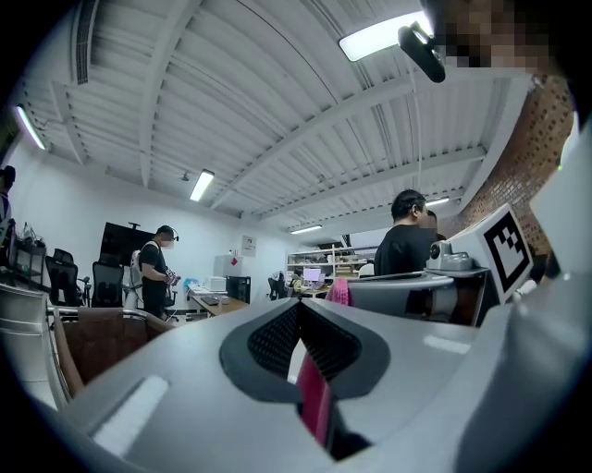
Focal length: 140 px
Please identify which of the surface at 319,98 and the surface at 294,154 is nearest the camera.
surface at 319,98
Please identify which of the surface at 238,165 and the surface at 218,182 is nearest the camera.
surface at 238,165
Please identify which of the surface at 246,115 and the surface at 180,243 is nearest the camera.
surface at 246,115
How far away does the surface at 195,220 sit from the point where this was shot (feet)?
9
